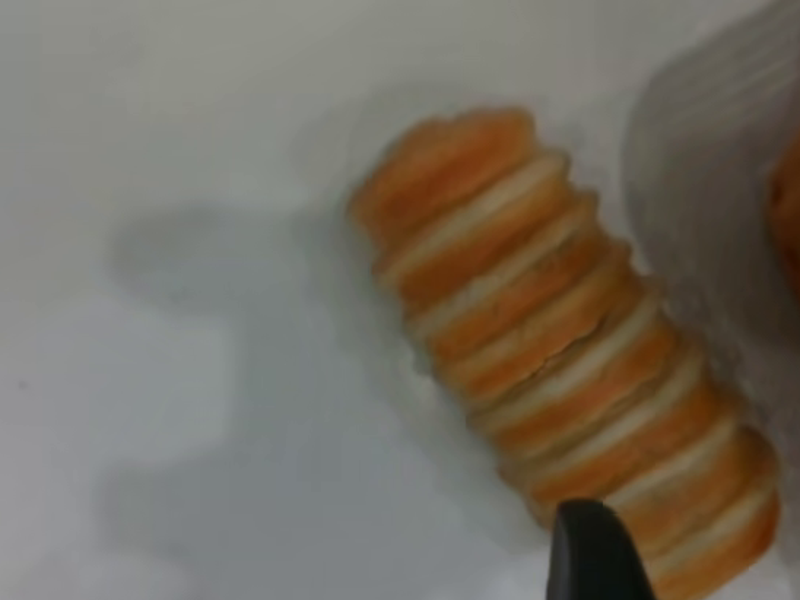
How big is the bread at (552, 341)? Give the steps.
Physical size: about 14.4 cm
Edges: (406, 137), (723, 581)
Size in pixels = sqrt((723 - 406)^2 + (581 - 137)^2) = 546 px
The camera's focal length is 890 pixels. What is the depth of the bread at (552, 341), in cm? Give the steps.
Distance = focal length * physical size / size in pixels = 890 * 14.4 / 546 = 23.5 cm
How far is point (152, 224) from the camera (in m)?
0.259
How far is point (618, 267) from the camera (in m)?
0.234
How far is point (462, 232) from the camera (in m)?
0.224
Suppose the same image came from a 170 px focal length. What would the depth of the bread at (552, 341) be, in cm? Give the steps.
Distance = focal length * physical size / size in pixels = 170 * 14.4 / 546 = 4.5 cm
